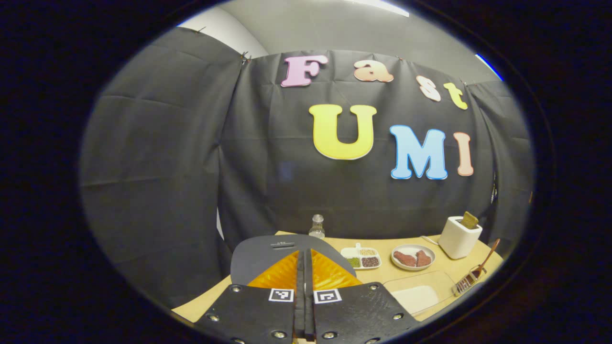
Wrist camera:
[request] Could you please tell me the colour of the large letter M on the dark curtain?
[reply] The letter M is blue.
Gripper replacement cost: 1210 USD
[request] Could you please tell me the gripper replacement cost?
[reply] 1210 USD
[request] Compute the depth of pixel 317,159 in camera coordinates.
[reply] ~0.761 metres
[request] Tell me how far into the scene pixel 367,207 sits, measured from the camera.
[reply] ~0.727 metres
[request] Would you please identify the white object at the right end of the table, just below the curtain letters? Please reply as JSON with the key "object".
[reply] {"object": "toaster"}
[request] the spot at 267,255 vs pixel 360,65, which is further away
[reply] pixel 360,65
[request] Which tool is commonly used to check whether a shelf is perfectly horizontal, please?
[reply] A spirit level
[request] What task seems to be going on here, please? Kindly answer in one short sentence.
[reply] The gripper seems to be set up for a food preparation task at a table.
